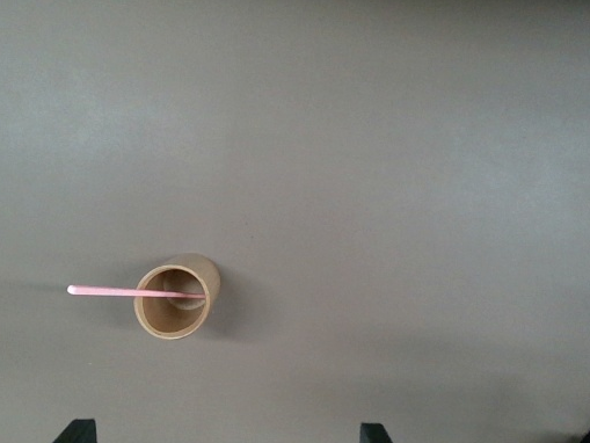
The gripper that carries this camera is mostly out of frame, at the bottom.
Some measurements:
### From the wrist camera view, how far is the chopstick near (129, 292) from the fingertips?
about 31.8 cm

